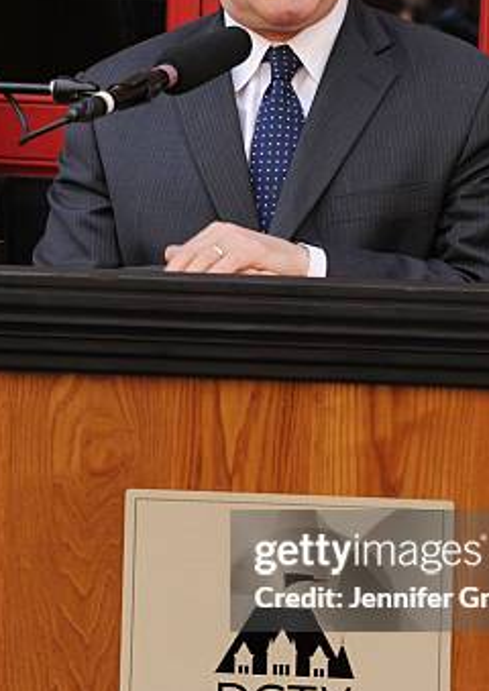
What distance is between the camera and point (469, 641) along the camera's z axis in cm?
379

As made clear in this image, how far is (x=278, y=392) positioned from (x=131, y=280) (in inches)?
6.7

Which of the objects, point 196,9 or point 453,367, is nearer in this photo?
point 453,367

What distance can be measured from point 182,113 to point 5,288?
59.3 inches

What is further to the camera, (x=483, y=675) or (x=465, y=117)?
(x=465, y=117)

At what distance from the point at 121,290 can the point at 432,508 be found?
34 cm

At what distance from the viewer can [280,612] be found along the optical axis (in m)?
3.83

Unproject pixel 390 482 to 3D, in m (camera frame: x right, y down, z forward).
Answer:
(0.12, 0.12, 3.78)

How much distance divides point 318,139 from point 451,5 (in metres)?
2.32

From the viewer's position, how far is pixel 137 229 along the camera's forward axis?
531cm

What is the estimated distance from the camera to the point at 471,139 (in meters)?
5.34

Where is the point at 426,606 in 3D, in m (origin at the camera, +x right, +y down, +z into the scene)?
(0.15, 0.22, 3.78)

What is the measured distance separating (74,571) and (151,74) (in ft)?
1.71

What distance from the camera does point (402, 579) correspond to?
12.4 ft

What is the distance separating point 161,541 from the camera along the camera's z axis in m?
3.85

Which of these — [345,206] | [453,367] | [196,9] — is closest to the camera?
[453,367]

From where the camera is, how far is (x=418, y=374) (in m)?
3.78

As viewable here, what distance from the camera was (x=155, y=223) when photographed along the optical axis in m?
5.29

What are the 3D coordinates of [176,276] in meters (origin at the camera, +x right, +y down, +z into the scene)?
(-0.06, -0.06, 3.90)

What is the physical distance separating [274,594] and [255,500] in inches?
3.3

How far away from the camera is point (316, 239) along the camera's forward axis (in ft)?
17.1

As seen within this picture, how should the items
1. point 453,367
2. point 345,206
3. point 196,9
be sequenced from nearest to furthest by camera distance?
point 453,367
point 345,206
point 196,9

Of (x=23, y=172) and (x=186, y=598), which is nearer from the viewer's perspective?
(x=186, y=598)
